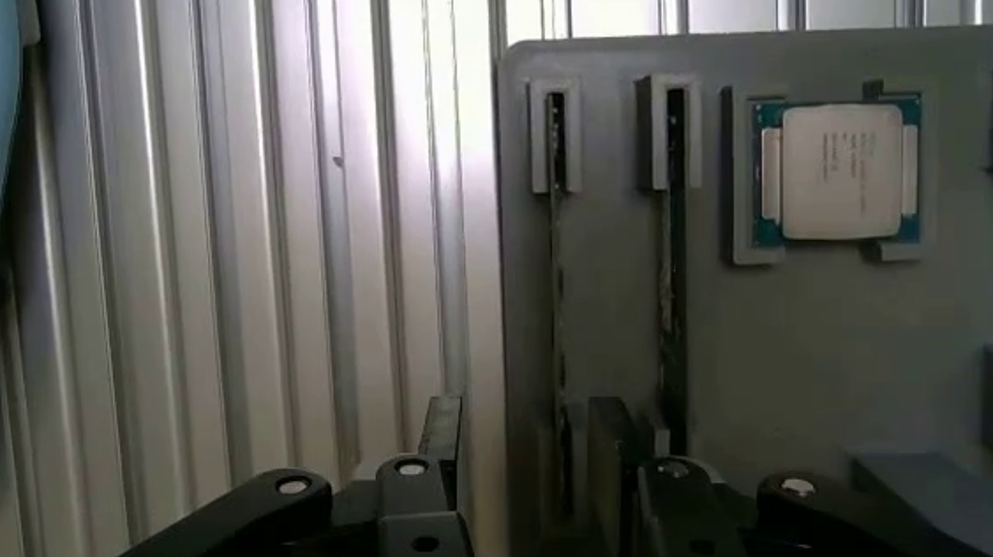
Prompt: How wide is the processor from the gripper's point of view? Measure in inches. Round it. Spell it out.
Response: two inches

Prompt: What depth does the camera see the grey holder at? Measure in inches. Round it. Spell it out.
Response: nine inches

